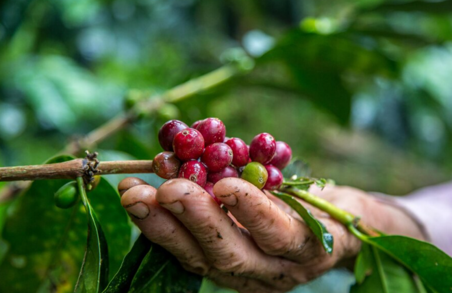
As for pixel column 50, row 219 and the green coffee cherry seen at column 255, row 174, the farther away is pixel column 50, row 219.
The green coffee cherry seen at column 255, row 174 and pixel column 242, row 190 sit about 16mm from each other.
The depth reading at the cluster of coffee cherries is 256mm.
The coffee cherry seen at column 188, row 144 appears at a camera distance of 253mm.
